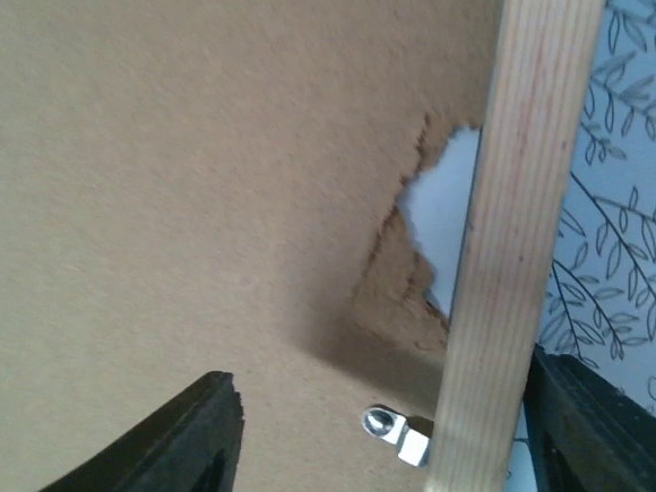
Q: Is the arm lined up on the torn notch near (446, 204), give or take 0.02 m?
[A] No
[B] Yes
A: [A]
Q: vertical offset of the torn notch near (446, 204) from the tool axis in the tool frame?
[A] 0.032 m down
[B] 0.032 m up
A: [B]
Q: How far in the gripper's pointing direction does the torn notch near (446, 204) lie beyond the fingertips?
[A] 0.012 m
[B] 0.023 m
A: [B]
